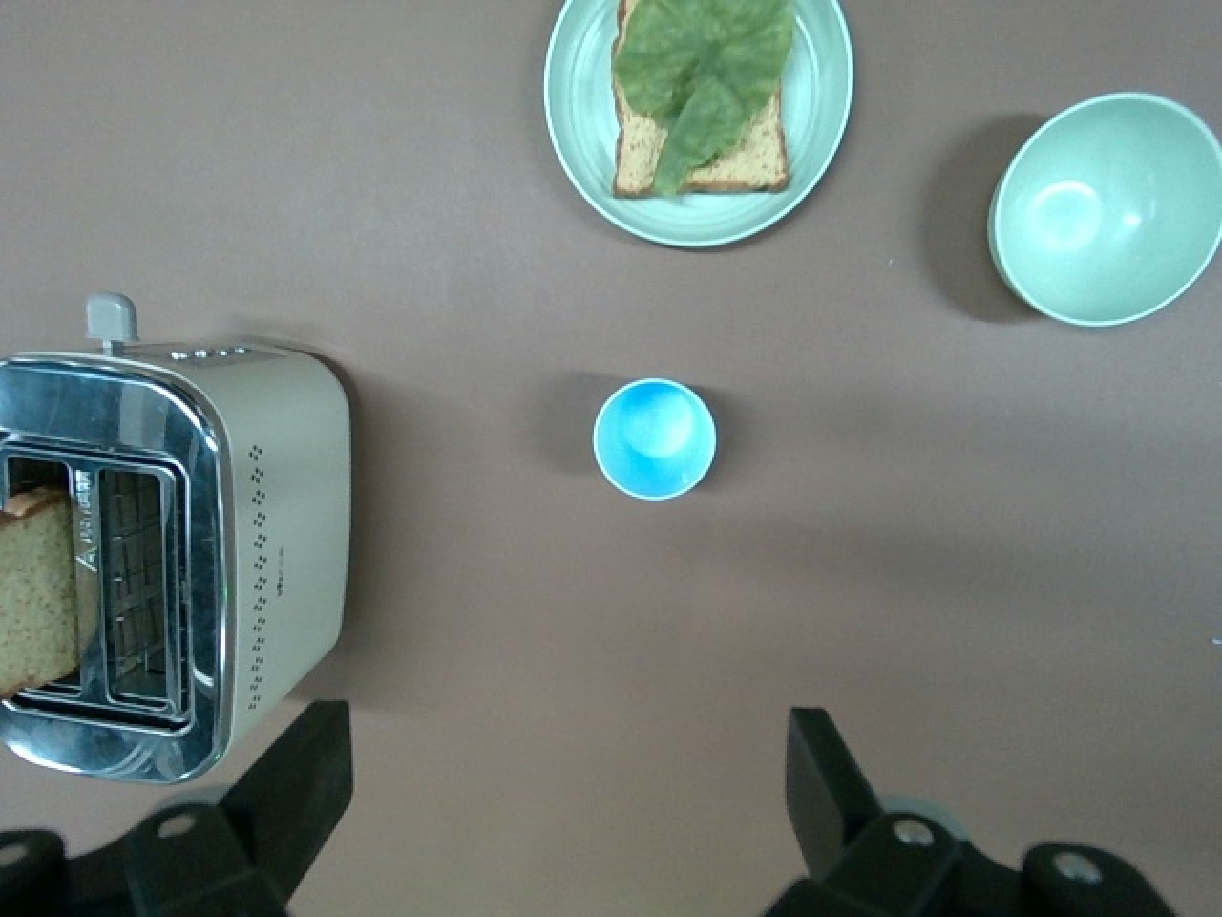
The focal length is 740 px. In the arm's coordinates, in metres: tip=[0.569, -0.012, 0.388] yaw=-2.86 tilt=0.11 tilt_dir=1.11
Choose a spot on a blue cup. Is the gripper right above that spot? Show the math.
Blue cup: pixel (655, 438)
Going straight down, the gripper lands at: (641, 466)
Error right in the picture ≈ 0.009 m
Error up in the picture ≈ 0.017 m
Picture right, in the arm's axes = (cos(yaw), sin(yaw)) = (cos(-2.86), sin(-2.86)) = (-0.961, -0.278)
Picture up, in the arm's axes = (-sin(yaw), cos(yaw)) = (0.278, -0.961)
Move = error right × picture right + error up × picture up = 0.009 × (-0.961, -0.278) + 0.017 × (0.278, -0.961) = (-0.004, -0.019) m
New position = tip + move = (0.569, -0.012) + (-0.004, -0.019) = (0.565, -0.031) m
Length of the move = √((-0.004)² + (-0.019)²) = 0.019 m
Lined up (within 0.02 m)? 0.019 < 0.02, so yes
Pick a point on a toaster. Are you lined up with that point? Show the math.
Toaster: pixel (247, 554)
Going straight down, the gripper lands at: (641, 466)
Error right in the picture ≈ -0.223 m
Error up in the picture ≈ -0.028 m
Picture right, in the arm's axes = (cos(yaw), sin(yaw)) = (cos(-2.86), sin(-2.86)) = (-0.961, -0.278)
Picture up, in the arm's axes = (-sin(yaw), cos(yaw)) = (0.278, -0.961)
Move = error right × picture right + error up × picture up = -0.223 × (-0.961, -0.278) + (-0.028) × (0.278, -0.961) = (0.207, 0.089) m
New position = tip + move = (0.569, -0.012) + (0.207, 0.089) = (0.776, 0.077) m
Length of the move = √(0.207² + 0.089²) = 0.225 m
Lined up (within 0.02 m)? 0.225 ≥ 0.02, so no
